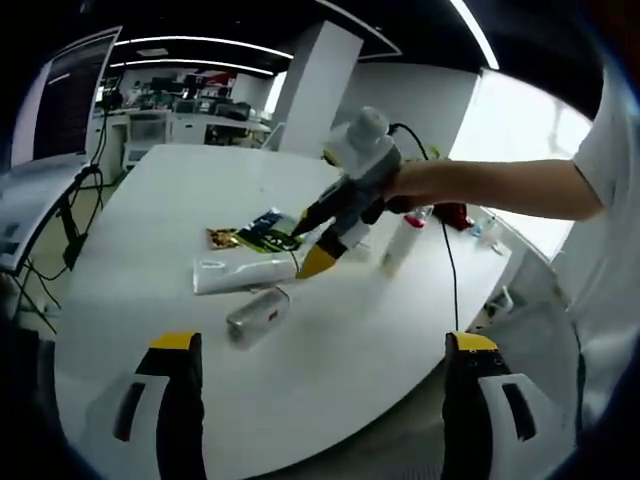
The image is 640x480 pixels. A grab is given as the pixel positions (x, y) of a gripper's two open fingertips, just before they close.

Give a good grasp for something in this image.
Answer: [[233, 303], [270, 341]]

